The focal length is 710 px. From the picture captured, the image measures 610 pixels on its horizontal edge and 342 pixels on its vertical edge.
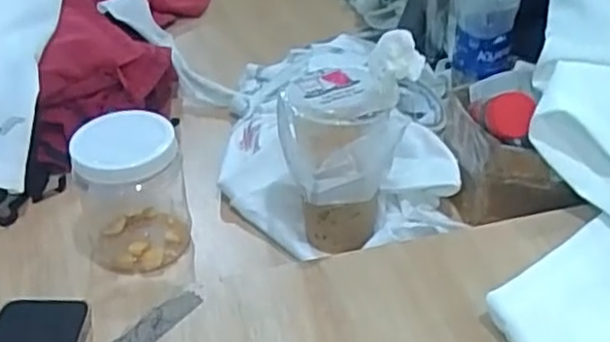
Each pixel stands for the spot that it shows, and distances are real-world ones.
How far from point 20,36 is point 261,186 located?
0.306m

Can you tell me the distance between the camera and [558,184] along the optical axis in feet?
2.130

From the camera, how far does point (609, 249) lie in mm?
600

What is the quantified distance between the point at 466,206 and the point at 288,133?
0.239 meters

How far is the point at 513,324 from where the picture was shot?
521 mm

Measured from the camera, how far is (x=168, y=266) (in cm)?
66.2

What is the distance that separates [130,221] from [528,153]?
381mm

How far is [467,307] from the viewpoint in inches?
21.88

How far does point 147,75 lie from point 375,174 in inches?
14.00

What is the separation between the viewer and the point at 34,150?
2.475 ft

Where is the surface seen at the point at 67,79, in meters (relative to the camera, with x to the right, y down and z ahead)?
(-0.256, -0.099, 0.751)

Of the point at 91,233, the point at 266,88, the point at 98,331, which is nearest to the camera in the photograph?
the point at 98,331

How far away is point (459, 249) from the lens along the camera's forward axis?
1.984ft

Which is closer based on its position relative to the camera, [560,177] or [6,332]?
[6,332]

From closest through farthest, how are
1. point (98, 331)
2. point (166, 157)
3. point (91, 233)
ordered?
point (98, 331), point (166, 157), point (91, 233)

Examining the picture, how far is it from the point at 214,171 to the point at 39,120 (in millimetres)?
194

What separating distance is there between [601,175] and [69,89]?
534 mm

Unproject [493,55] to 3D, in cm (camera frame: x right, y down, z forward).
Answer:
(20.0, -12.4, 76.1)

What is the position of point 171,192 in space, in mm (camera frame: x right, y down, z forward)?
(-133, 21, 701)

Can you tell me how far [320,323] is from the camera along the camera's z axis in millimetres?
552

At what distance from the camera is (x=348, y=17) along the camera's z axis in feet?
3.689

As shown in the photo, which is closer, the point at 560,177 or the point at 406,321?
the point at 406,321

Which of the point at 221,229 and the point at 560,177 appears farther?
the point at 221,229
